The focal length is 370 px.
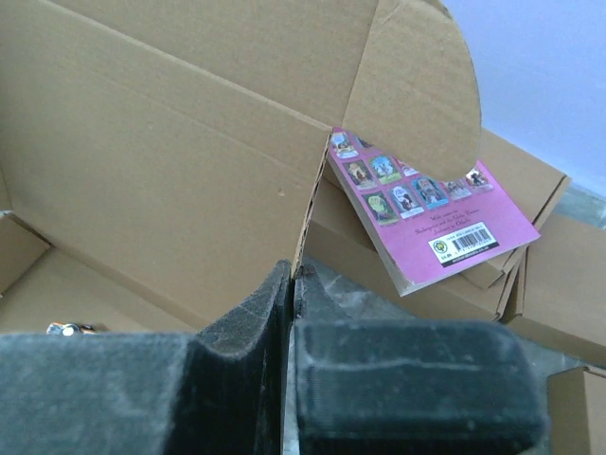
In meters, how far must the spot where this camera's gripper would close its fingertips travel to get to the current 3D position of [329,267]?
0.236

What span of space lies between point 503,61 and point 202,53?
1.270 ft

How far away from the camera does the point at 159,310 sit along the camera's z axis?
0.338 m

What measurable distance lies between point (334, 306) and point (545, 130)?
467 millimetres

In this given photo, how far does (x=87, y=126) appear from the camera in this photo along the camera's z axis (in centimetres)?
21.7

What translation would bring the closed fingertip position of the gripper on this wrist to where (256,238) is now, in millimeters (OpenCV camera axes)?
(-26, -10, 52)

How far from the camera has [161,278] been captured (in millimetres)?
285

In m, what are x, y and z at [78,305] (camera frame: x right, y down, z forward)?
(-0.214, 0.075, 0.341)

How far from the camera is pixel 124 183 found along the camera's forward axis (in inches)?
9.22

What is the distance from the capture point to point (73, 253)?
35.0 cm

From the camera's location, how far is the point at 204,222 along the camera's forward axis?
21.7cm

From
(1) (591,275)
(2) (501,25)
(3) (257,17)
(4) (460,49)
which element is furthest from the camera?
(2) (501,25)

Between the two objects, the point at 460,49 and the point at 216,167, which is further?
the point at 216,167

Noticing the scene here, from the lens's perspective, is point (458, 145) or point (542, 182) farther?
point (542, 182)

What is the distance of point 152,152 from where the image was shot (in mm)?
204

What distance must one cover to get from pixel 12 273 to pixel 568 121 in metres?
0.603

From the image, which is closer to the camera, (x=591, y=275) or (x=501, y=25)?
(x=591, y=275)

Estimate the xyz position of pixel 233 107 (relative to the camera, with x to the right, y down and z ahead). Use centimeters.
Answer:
(-3.3, -5.1, 16.2)

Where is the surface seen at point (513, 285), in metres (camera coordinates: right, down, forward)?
(0.194, 0.058, 0.353)

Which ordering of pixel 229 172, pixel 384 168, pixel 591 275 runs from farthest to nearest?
pixel 591 275
pixel 384 168
pixel 229 172

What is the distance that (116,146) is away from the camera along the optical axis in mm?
215

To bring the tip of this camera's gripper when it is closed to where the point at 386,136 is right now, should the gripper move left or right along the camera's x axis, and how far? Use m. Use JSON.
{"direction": "right", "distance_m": 0.031}

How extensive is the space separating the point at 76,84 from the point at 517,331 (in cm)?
39.8

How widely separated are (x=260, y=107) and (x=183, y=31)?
43 millimetres

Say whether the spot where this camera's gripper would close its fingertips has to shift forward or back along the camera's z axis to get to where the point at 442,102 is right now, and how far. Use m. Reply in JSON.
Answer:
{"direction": "back", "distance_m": 0.027}

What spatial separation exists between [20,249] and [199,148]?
27.3 cm

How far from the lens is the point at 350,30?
125 millimetres
